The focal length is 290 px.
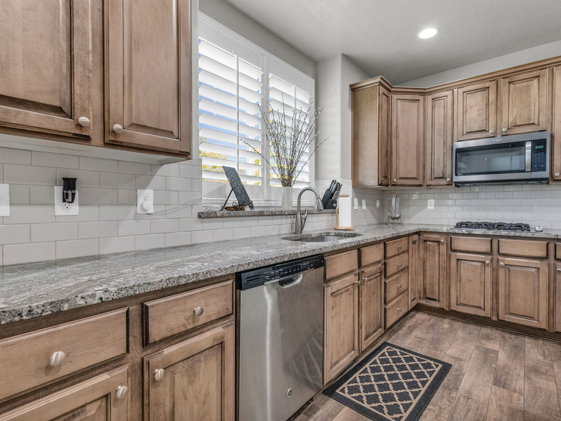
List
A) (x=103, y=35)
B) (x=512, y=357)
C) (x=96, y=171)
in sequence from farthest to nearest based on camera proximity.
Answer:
1. (x=512, y=357)
2. (x=96, y=171)
3. (x=103, y=35)

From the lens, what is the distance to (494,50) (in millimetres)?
2903

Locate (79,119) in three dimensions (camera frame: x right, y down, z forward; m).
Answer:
(-0.74, -0.34, 1.10)

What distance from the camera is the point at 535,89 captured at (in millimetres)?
2583

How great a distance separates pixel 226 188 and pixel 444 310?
2.52 metres

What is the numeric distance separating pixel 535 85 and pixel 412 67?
3.98 ft

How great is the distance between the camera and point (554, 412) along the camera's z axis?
1548 mm

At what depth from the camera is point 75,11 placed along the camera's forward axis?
3.54 feet

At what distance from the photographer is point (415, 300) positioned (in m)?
3.00

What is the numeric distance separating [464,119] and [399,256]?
5.42 ft

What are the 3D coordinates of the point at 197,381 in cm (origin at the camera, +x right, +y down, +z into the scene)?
(-31, 65, 111)

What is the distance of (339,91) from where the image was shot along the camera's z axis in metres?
3.04

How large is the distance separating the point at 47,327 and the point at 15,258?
0.66 metres

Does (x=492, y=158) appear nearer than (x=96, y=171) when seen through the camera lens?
No

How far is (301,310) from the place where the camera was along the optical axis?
1.53 m

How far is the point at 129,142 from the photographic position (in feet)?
4.05

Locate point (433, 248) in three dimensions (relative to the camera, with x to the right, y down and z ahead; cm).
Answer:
(159, 39, 293)

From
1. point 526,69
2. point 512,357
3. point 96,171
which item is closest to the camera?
point 96,171

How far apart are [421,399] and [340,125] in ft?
8.04

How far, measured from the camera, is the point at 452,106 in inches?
120

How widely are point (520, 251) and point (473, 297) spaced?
23.2 inches

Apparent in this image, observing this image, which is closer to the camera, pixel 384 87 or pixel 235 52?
pixel 235 52

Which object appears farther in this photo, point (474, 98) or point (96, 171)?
point (474, 98)
